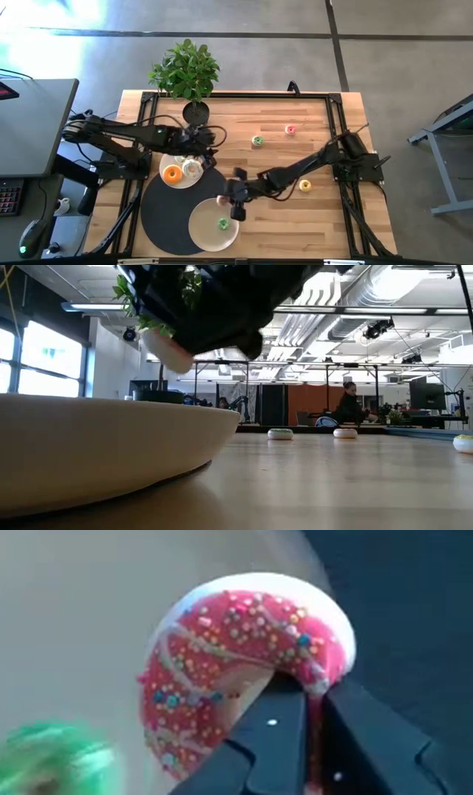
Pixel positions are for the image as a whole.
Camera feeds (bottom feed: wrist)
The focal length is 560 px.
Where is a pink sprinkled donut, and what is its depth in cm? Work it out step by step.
Location: (240, 669)
Opposite edges: (141, 713), (330, 598)
Apparent size = sqrt((330 - 141)^2 + (713 - 598)^2) = 221 px
Physical size ≈ 4.3 cm
Depth = focal length * physical size / apparent size = 560 * 4.3 / 221 = 10.9 cm
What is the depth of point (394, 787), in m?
0.06
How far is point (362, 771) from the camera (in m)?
0.07
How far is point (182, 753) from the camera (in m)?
0.10
